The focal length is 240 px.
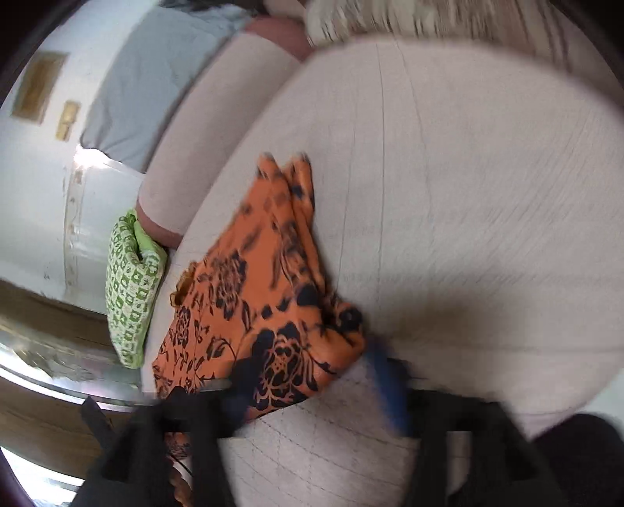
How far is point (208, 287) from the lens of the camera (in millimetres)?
310

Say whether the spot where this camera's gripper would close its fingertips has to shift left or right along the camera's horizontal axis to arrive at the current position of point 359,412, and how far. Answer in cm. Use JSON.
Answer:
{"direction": "right", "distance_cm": 2.8}

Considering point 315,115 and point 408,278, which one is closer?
point 408,278

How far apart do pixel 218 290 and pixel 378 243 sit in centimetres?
20.8

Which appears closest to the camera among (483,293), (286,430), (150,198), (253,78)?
(483,293)

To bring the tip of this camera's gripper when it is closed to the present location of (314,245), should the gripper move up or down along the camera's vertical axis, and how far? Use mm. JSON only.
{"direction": "up", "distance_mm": 59}

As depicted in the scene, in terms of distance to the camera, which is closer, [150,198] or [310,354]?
[310,354]

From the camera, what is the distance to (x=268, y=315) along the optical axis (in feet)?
0.601

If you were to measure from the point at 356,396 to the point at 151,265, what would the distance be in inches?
31.77

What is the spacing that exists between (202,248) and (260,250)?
0.335 metres

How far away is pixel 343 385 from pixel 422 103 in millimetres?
241

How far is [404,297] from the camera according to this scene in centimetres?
13.7

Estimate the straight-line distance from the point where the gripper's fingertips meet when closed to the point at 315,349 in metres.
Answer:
0.010

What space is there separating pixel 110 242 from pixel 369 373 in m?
1.104

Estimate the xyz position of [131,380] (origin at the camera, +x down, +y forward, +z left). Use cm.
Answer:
(67.0, 105.8, 114.6)

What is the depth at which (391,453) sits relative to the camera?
11.1 cm

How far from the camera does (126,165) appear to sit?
652 millimetres

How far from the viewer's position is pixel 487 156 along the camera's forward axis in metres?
0.112

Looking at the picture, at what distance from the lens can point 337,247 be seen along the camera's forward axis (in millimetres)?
188

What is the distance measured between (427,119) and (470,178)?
0.074 metres

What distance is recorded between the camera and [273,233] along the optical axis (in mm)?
210

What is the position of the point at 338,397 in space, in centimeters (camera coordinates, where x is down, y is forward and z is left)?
(8.7, 15.1, -1.6)

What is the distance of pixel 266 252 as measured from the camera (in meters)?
0.212

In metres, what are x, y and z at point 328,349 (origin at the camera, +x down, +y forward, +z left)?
(0.043, 0.130, -0.008)

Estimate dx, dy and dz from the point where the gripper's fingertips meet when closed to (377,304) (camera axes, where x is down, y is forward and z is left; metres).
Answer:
(-0.017, 0.020, -0.039)

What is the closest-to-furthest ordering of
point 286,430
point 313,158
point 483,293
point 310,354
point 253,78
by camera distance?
point 483,293 < point 310,354 < point 286,430 < point 313,158 < point 253,78

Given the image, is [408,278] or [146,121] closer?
[408,278]
